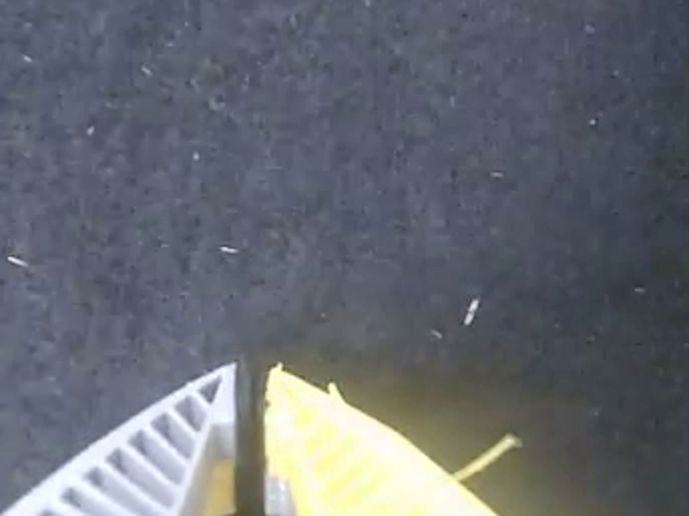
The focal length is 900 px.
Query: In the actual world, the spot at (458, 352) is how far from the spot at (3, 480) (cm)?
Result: Around 7.3 centimetres.
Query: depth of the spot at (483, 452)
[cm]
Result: Around 14.4 centimetres.
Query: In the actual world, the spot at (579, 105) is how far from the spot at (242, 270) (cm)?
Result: Around 6.0 centimetres.
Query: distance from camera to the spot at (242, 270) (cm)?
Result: Around 14.3 centimetres.
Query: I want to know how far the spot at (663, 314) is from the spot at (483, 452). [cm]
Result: Around 3.7 centimetres.
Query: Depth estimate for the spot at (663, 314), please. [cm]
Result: Around 14.6 centimetres.
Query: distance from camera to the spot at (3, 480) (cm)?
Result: Around 14.1 centimetres.
